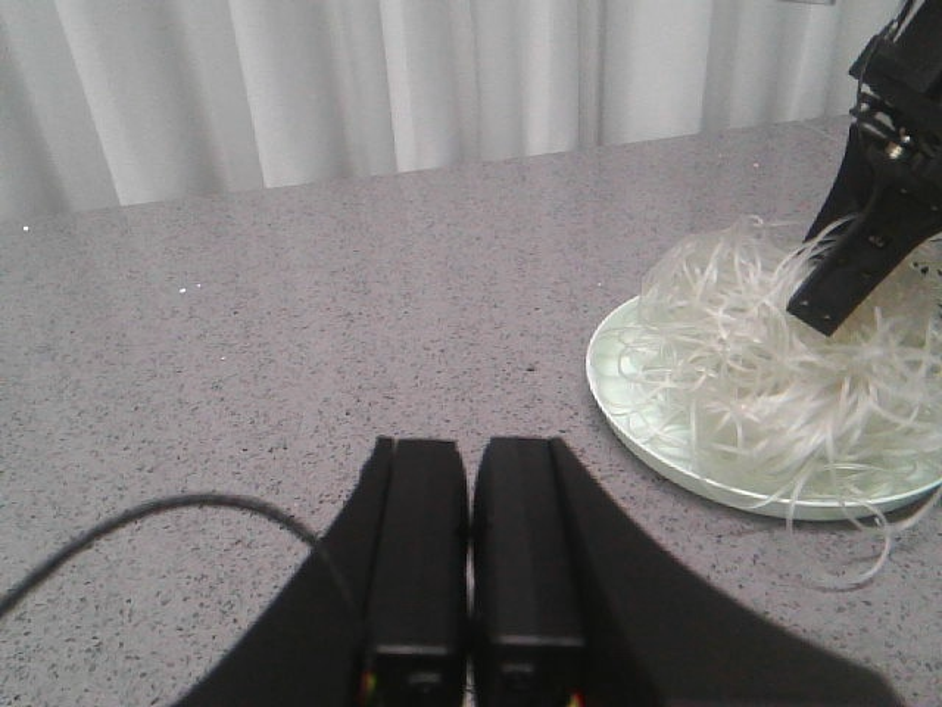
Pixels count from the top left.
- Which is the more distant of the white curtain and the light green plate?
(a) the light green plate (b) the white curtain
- (b)
